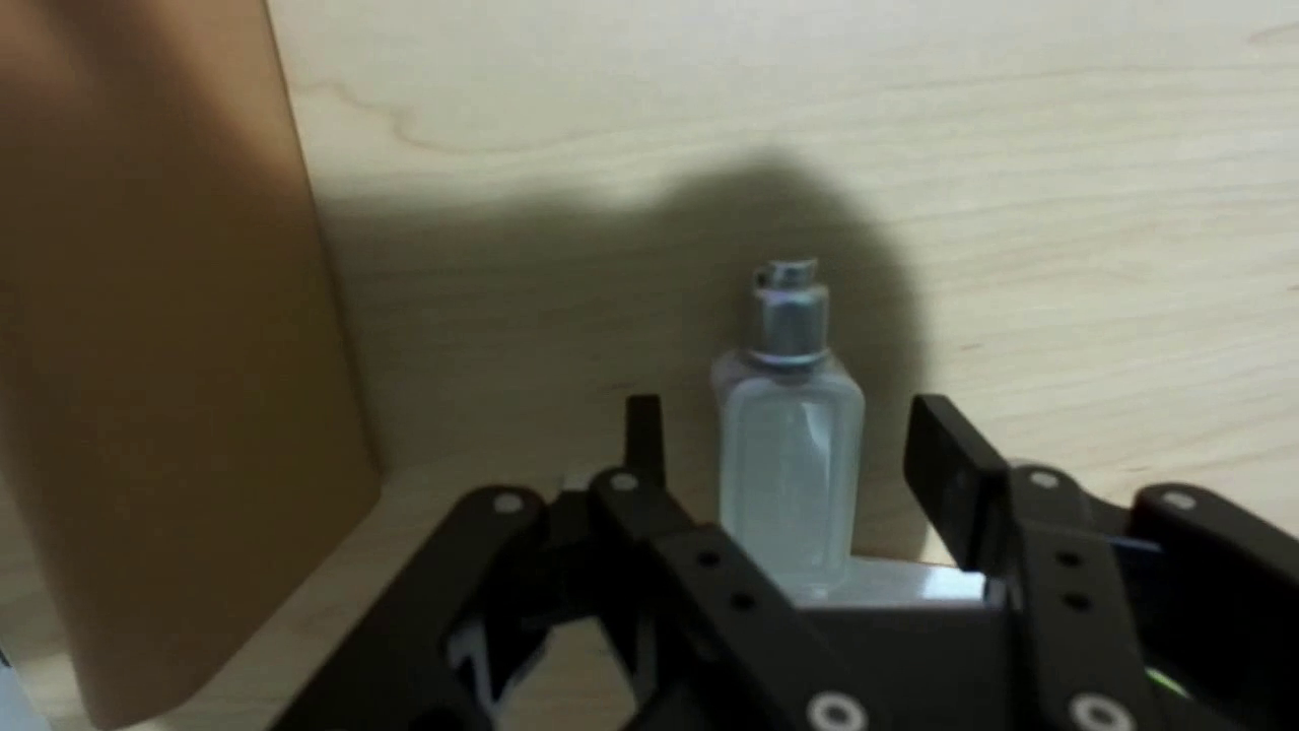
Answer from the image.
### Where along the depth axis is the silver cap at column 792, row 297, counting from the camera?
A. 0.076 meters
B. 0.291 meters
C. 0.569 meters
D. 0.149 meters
D

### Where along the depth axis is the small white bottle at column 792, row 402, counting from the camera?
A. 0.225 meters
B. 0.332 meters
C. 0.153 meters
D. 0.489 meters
C

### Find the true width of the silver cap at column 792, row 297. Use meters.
0.015 meters

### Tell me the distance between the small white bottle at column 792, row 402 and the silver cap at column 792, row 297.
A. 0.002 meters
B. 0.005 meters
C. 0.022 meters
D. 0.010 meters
C

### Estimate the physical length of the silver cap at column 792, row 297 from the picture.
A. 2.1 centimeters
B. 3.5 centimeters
A

